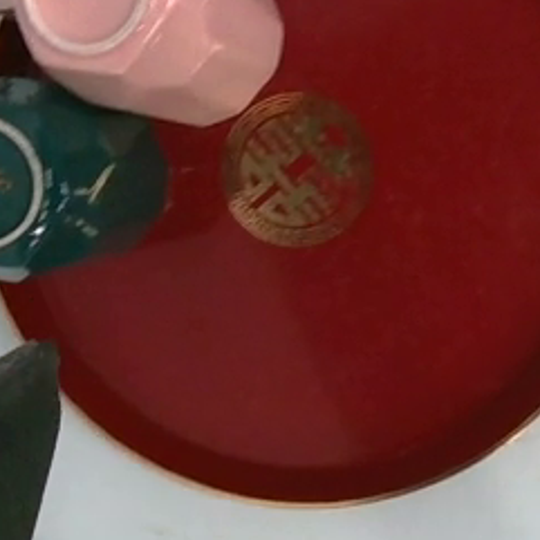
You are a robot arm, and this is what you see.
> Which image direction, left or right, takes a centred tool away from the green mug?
right
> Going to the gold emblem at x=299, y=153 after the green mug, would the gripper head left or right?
right
